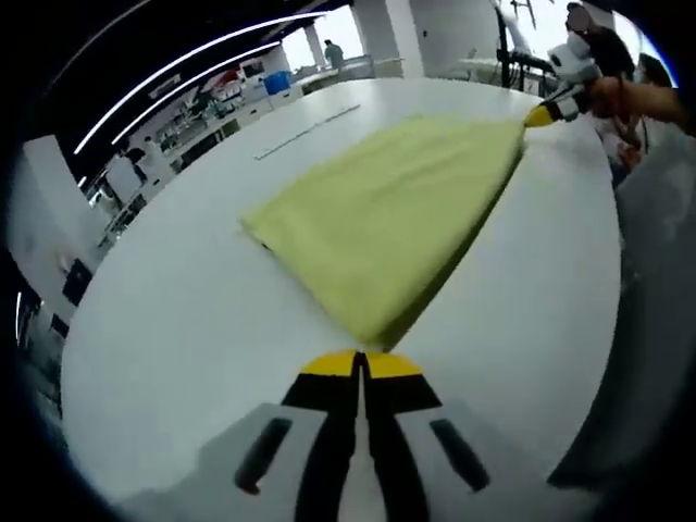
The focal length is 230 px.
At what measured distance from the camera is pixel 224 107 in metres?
3.828

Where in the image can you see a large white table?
(163, 326)

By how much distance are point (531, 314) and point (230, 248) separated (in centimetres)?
29.5

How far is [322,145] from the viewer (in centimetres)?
36.5

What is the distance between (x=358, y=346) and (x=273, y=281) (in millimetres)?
97

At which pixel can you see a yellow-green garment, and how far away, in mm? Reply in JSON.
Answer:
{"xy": [393, 212], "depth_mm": 200}

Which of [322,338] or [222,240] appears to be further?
[222,240]

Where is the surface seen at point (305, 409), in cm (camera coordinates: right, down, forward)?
(-1.8, 5.3, 6.5)

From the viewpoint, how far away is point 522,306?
0.391 feet

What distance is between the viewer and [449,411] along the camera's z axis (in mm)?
61

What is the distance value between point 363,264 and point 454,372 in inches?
3.89

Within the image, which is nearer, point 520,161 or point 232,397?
point 232,397

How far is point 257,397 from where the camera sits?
126mm

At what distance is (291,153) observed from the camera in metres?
0.378

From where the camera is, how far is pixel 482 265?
146 mm

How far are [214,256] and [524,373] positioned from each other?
12.39 inches

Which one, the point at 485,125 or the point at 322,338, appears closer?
the point at 322,338

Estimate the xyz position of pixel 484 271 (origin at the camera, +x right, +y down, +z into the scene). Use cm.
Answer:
(8.8, 1.0, 14.3)

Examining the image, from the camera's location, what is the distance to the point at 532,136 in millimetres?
249
